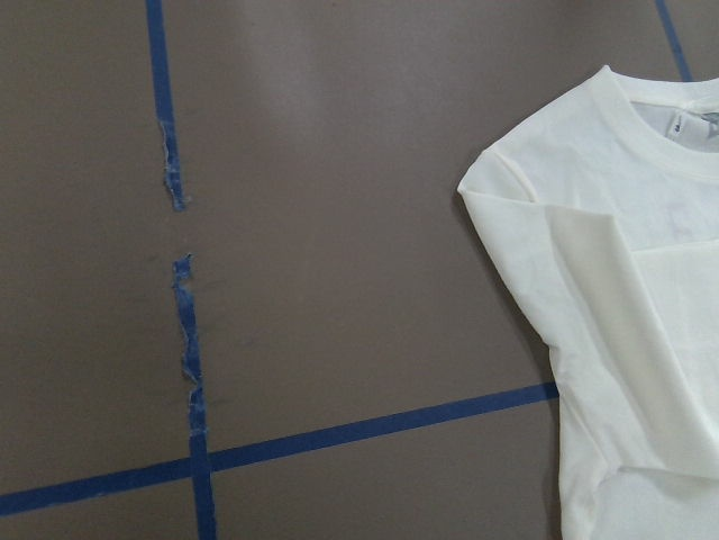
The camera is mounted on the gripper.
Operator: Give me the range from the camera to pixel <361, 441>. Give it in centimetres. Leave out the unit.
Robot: 29.5
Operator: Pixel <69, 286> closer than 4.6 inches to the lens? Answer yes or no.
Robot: No.
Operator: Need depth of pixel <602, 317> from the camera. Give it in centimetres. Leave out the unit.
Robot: 33.5
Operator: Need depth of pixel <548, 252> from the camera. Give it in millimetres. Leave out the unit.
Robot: 344
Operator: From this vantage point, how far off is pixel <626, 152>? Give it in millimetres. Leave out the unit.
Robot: 382
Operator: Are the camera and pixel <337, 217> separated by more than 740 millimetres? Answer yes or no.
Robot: No.
